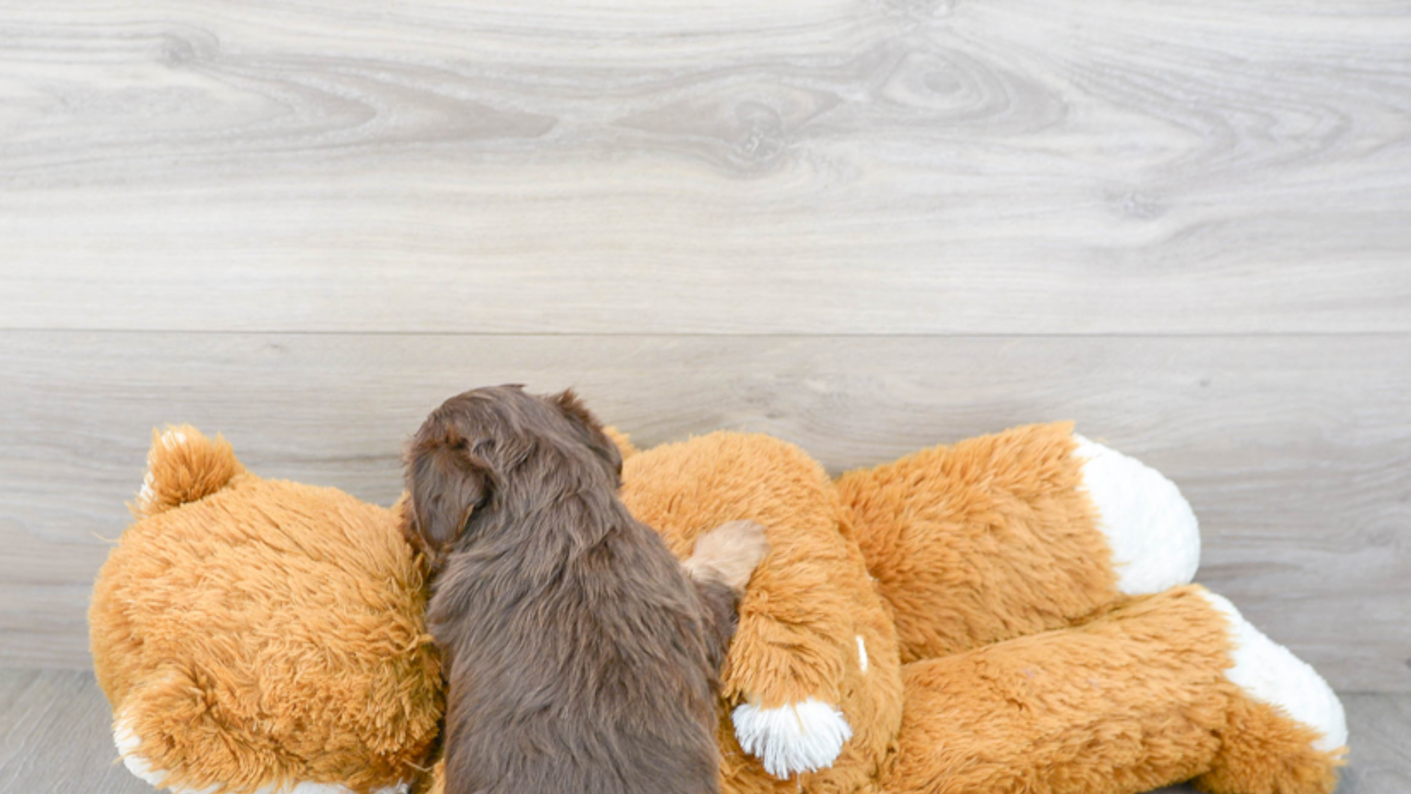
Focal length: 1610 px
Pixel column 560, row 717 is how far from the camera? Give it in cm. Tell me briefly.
About 60.7 cm from the camera.

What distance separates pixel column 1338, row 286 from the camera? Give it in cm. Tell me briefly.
Maybe 78.2 cm.

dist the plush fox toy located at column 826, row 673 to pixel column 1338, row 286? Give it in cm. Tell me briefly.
33.7 cm

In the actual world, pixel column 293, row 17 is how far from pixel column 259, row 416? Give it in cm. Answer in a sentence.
My estimate is 19.6 cm.

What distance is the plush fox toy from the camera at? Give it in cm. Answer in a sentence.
Its depth is about 67.8 cm.

